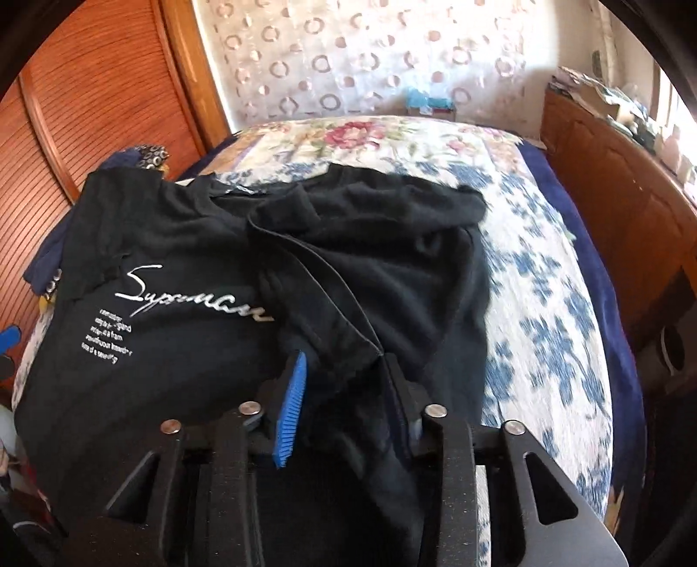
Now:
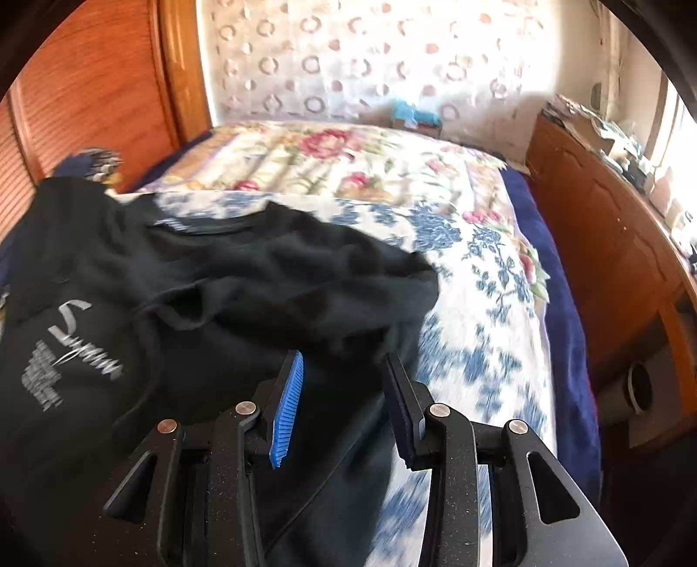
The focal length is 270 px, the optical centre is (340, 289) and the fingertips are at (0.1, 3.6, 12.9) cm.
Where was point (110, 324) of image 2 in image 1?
[190, 273]
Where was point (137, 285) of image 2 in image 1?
[214, 238]
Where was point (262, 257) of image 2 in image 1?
[338, 200]
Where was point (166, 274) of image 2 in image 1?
[246, 224]
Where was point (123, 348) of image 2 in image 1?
[208, 287]
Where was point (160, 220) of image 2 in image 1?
[227, 190]
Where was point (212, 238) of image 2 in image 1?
[288, 191]
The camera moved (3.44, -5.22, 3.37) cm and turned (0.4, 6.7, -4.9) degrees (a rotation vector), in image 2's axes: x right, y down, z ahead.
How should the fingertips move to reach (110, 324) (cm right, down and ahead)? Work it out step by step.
Same point in image 1: (190, 273)
Lens distortion: too large to triangulate
Depth by eye ~ 14.7 cm
Right of the camera ~ -17.5 cm
Down from the camera ~ 2.7 cm
Offset = (right, down, depth) - fingertips = (-17.5, 2.7, 14.7) - (0.1, 3.6, 12.9) = (-17.6, -0.9, 1.8) cm
Between the fingers? no
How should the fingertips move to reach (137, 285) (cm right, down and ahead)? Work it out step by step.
Same point in image 1: (214, 238)
Lens distortion: too large to triangulate
Depth by eye ~ 15.9 cm
Right of the camera ~ -15.2 cm
Down from the camera ~ -0.3 cm
Offset = (right, down, depth) - fingertips = (-15.2, -0.3, 15.9) - (0.1, 3.6, 12.9) = (-15.3, -3.9, 3.0) cm
Between the fingers? no
